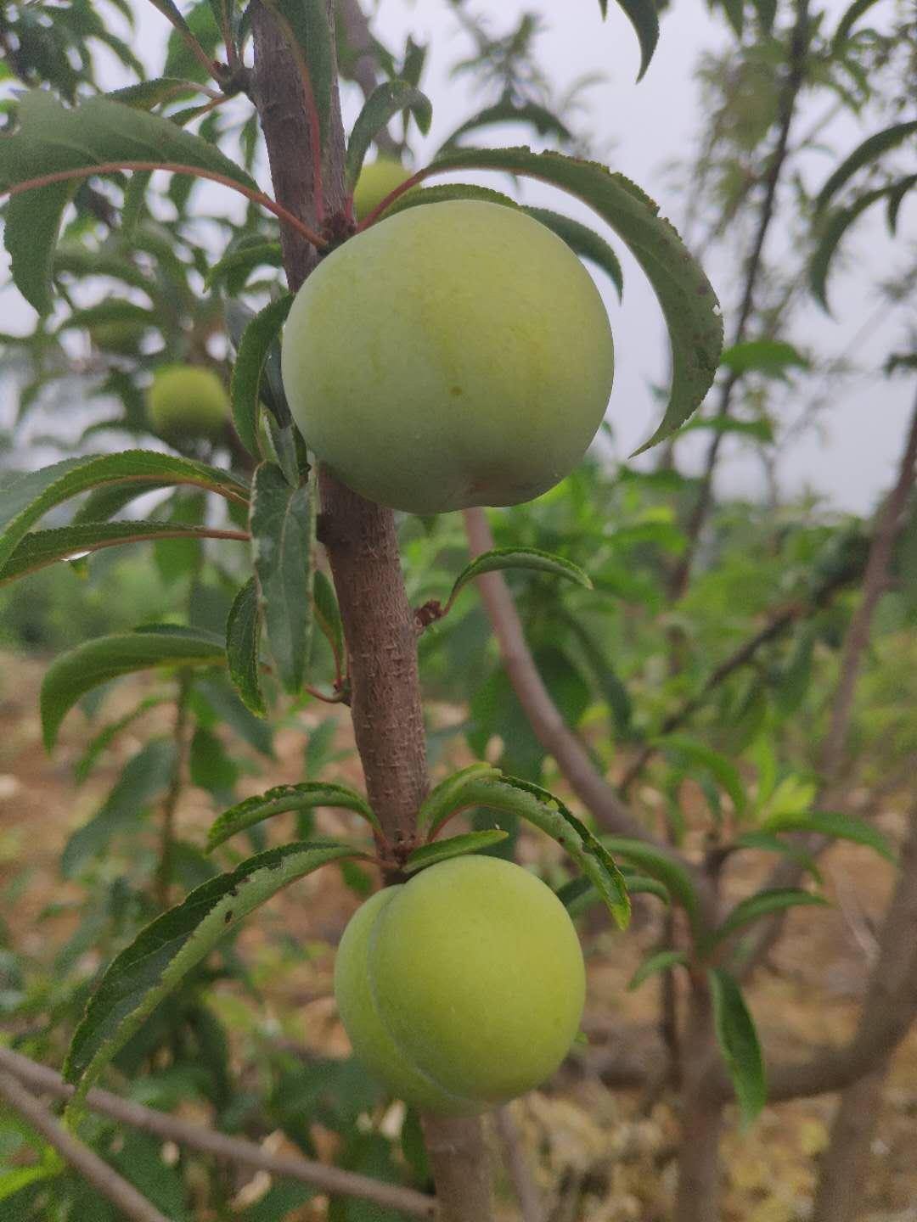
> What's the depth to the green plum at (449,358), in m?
The depth is 0.164 m.
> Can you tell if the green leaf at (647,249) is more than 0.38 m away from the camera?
no
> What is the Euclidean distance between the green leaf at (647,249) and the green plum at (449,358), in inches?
Straight line: 1.6 in.
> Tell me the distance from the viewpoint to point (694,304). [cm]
Depth: 18.0 cm.
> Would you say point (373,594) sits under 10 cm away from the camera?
no
